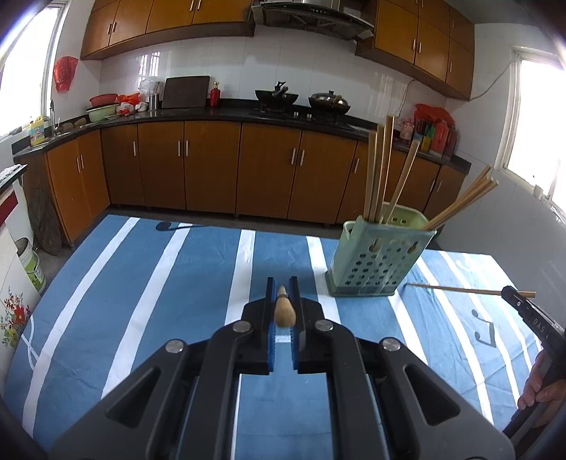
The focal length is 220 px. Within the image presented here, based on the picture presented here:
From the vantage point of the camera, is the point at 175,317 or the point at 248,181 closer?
the point at 175,317

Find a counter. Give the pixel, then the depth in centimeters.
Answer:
(230, 117), 117.8 centimeters

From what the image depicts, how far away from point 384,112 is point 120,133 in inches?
87.85

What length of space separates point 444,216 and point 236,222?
57.38 inches

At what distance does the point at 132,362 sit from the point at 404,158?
5.698 feet

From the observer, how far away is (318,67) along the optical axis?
1444mm

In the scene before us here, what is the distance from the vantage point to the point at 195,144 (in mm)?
1252

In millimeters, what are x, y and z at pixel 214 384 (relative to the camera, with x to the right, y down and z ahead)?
(-19, 42, 46)

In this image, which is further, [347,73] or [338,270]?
[347,73]

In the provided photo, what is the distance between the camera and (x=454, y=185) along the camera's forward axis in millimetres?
1454

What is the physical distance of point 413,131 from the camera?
163.0 centimetres

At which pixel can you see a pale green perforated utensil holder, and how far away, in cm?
[376,260], 28.5 cm

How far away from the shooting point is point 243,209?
155.2 cm

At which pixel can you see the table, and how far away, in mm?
(140, 282), 278 mm

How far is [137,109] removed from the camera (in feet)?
4.615

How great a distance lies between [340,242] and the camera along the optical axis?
1.029 feet

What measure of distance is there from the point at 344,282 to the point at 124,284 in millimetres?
340

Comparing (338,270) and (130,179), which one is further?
(130,179)

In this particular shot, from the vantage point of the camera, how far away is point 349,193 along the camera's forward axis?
1.509 m

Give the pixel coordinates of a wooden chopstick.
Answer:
(284,310)

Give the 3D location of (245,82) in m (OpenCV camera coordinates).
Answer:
(-0.312, -1.251, 1.502)
